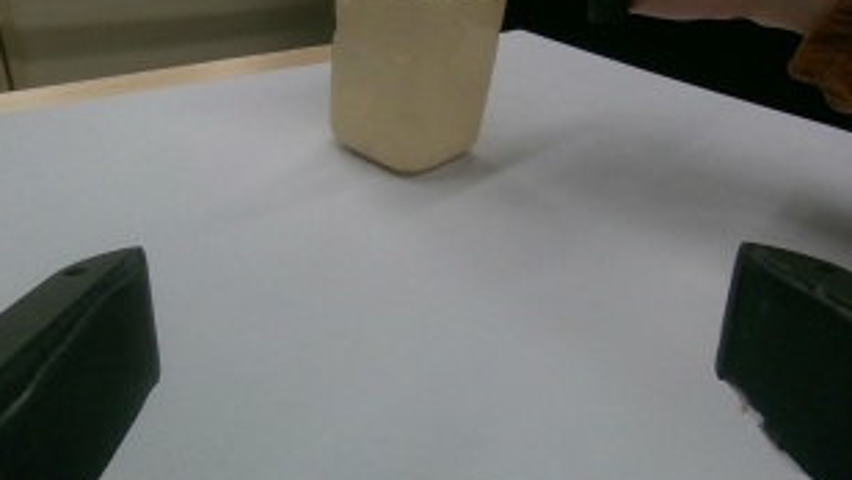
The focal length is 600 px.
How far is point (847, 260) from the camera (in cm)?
34.5
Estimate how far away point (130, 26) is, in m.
1.526
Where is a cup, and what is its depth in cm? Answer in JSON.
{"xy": [414, 37], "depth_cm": 32.6}
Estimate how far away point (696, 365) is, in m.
0.256
